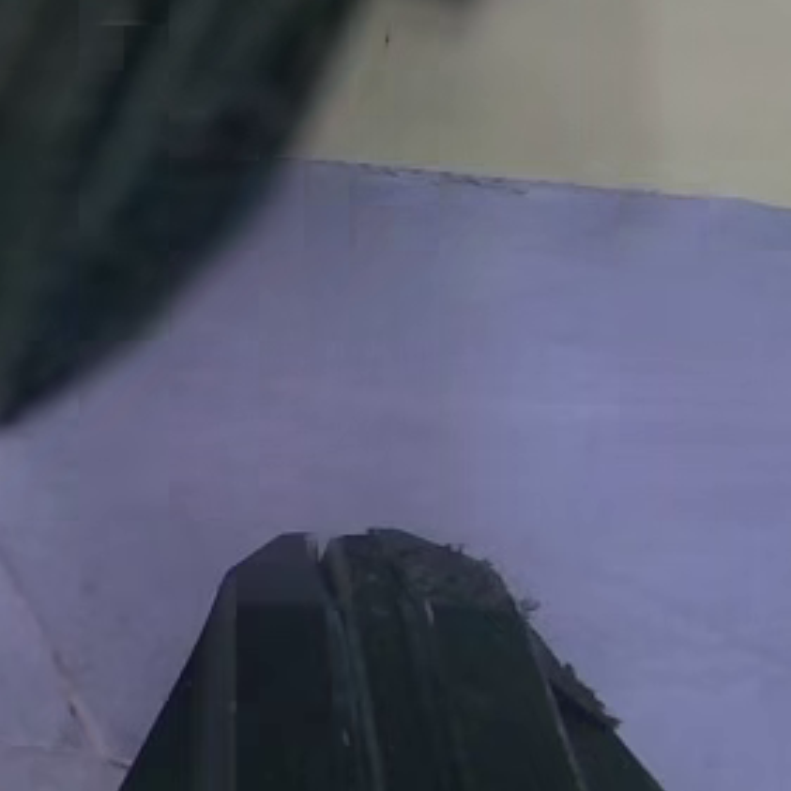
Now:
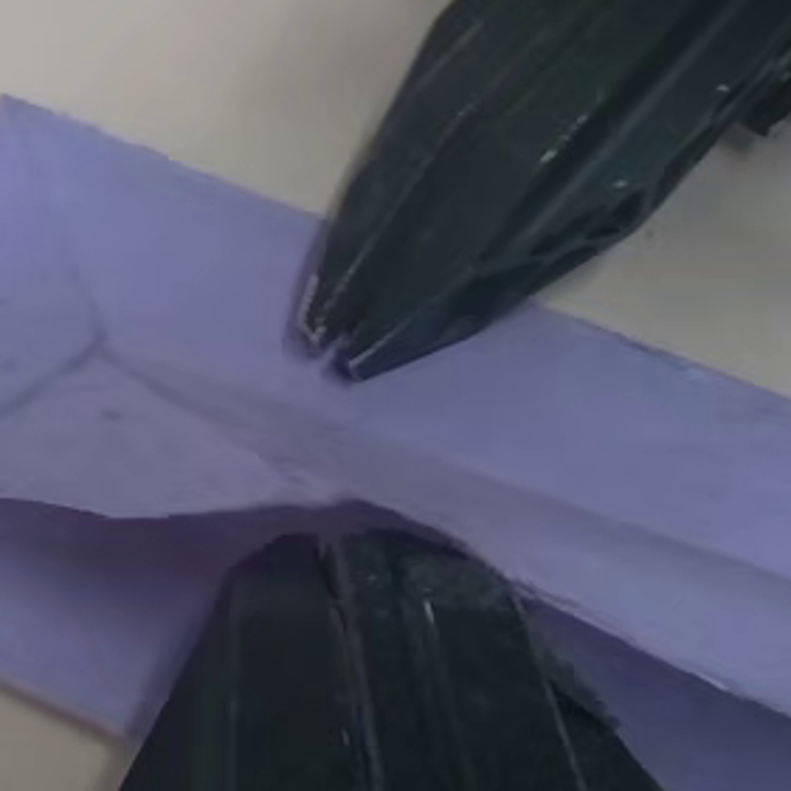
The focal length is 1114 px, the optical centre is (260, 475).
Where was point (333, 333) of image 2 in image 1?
moved
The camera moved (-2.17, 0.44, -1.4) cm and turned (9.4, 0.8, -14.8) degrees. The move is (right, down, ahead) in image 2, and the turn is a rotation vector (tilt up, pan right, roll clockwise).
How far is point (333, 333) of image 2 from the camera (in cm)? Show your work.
In image 1: it moved, so can't triangulate
Depth by eye ≈ 11.4 cm
